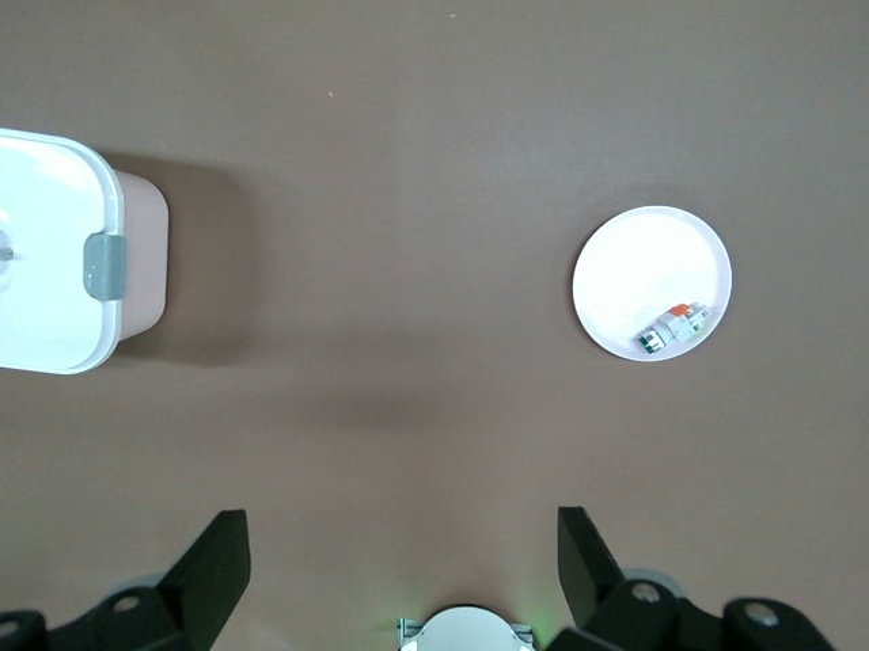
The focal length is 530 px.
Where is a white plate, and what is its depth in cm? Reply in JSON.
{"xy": [656, 258], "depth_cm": 62.8}
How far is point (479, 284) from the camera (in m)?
0.650
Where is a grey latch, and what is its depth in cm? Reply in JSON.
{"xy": [103, 250], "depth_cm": 51.1}
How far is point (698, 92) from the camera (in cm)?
59.9
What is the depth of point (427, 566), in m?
0.718
